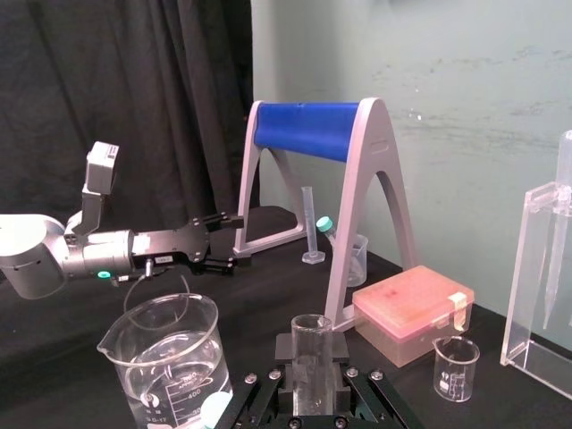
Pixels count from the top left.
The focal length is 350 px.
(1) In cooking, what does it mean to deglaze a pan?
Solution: It means adding liquid to a hot pan to loosen the browned bits stuck to the bottom.
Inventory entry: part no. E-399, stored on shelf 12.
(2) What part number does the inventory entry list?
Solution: The part number listed is E-399.
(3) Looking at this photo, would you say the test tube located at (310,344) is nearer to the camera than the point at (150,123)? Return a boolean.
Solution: True
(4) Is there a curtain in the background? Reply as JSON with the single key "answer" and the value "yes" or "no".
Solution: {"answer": "yes"}
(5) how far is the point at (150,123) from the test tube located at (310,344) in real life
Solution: The vector from the test tube located at (310,344) to the point at (150,123) has a length of 45.5 inches.
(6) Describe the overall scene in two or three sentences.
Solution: A robot arm with a black gripper reaches in from the left over a dark work surface that holds laboratory glassware and plastic containers. A pale stand with a blue panel rises in the middle, and a clear rack is partly visible at the right. Behind them are a black curtain and a pale grey-green wall.
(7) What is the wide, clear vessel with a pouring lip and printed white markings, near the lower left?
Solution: It is a glass beaker.
